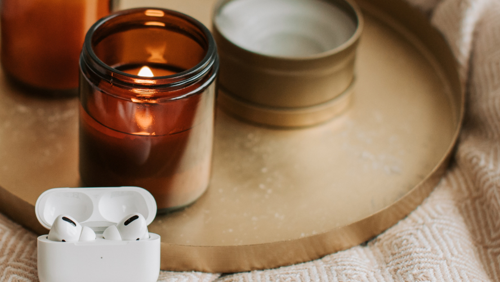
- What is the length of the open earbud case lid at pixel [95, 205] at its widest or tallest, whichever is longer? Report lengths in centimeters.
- approx. 6.3 cm
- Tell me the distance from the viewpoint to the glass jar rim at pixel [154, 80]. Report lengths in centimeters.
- approx. 42.2 cm
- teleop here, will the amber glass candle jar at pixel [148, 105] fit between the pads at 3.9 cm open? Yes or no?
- no
